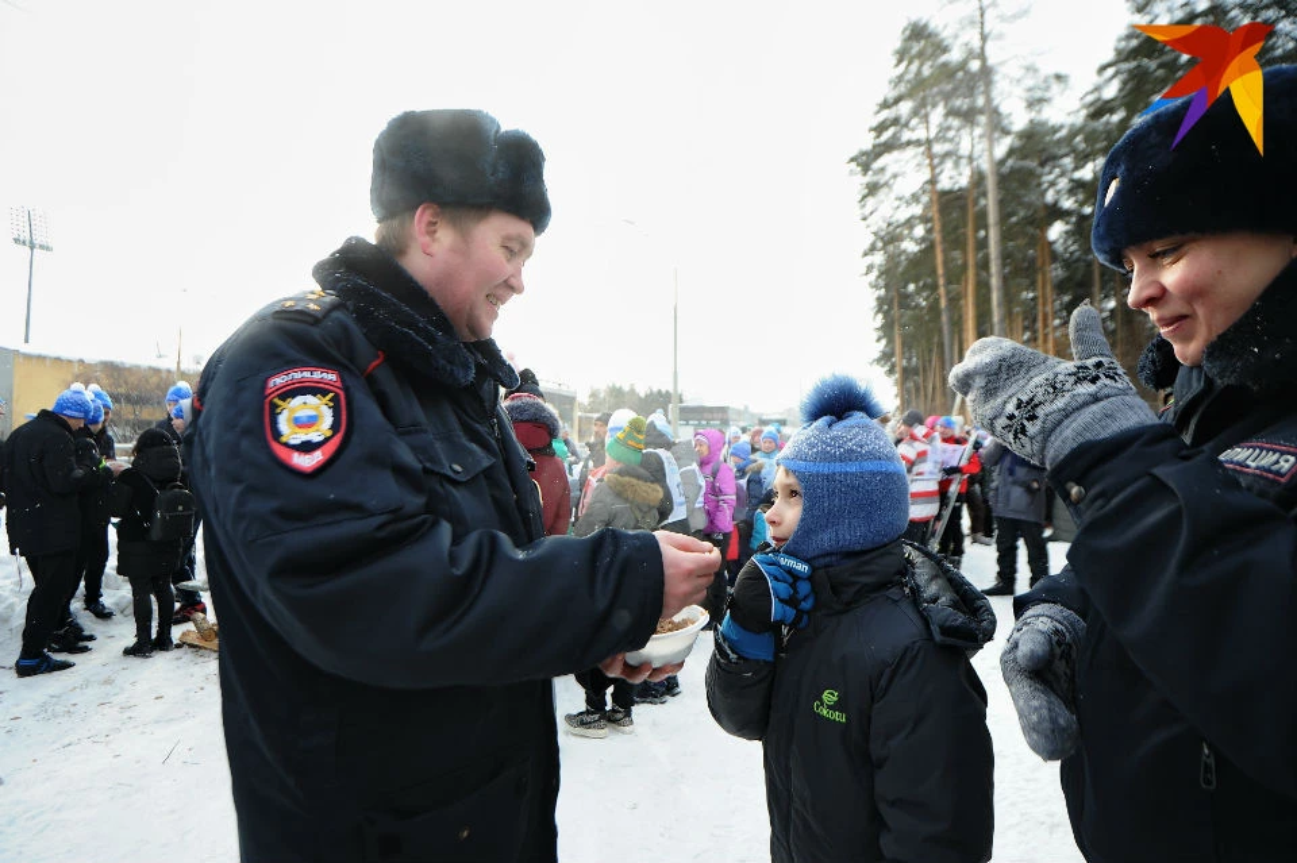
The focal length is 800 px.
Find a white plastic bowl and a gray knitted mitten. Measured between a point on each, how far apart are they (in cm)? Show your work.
White plastic bowl: at (672, 640), depth: about 122.4 cm
Gray knitted mitten: at (1050, 392), depth: about 94.4 cm
Difference in the image plane: about 57.1 cm
Depth difference = 122.4 - 94.4 = 28.0 cm
Straight-line distance = sqrt(difference in the image plane^2 + depth difference^2) = sqrt(57.1^2 + 28.0^2) = 63.6 cm
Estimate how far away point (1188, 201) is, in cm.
93.4
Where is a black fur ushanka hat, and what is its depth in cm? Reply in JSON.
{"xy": [458, 166], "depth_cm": 109.4}
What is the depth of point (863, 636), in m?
1.41
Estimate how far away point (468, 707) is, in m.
1.00
